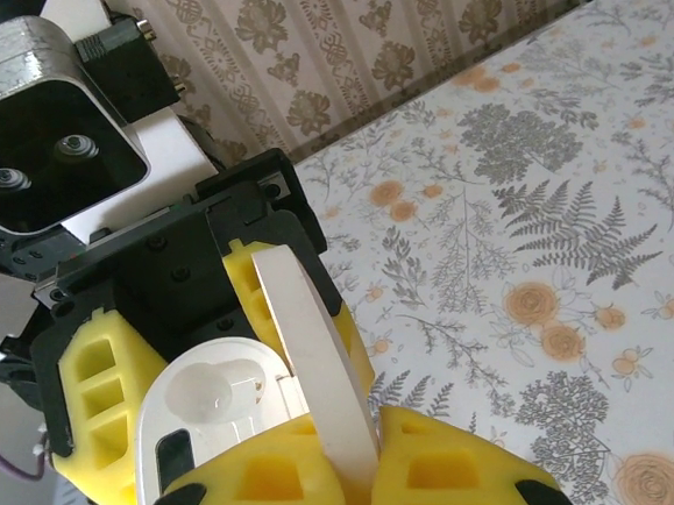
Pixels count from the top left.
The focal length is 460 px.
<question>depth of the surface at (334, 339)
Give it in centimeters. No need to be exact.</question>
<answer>It's roughly 8 cm from the lens.</answer>
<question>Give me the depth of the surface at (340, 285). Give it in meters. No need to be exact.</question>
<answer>The depth is 0.46 m.</answer>
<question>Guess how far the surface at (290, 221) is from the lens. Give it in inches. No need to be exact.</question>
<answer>5 in or so.</answer>
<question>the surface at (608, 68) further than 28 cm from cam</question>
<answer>Yep.</answer>
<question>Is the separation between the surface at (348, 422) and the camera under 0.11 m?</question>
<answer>Yep.</answer>
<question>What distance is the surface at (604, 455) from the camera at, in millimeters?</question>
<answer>Roughly 277 mm.</answer>
